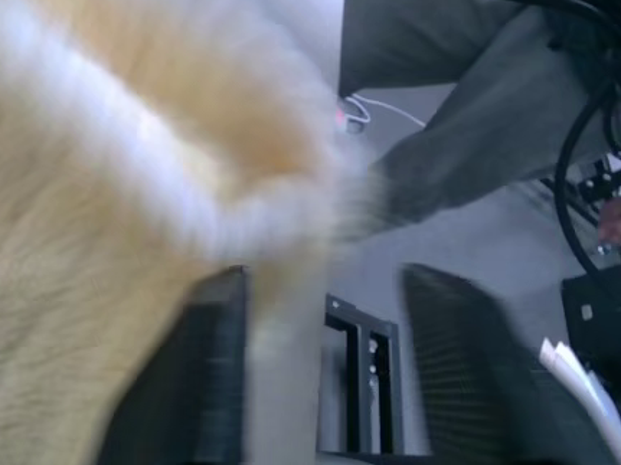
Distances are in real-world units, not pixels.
Checking: how far is the spot at pixel [396, 58] from the spot at pixel [134, 396]? Use a full sentence.
A straight line from the spot at pixel [396, 58] to the spot at pixel [134, 396] would be 87.8 centimeters long.

What distance separates the spot at pixel [479, 136] from the camera? Use a full sentence.
The spot at pixel [479, 136] lies at roughly 85.1 centimeters from the camera.

What distance is the spot at pixel [134, 396] from the camera at? Use a full sentence.
Looking through the camera, the spot at pixel [134, 396] is about 6.9 centimeters away.

How much distance separates the camera from the spot at pixel [428, 182]? Use a full sentence.
The spot at pixel [428, 182] is at a depth of 91.2 centimeters.

What's the camera's distance to the spot at pixel [564, 386]? Use a full sentence.
In camera coordinates, the spot at pixel [564, 386] has a depth of 7.4 centimeters.

Does the spot at pixel [474, 301] fall at a range of less than 7 centimeters from the camera? Reply YES or NO.
NO

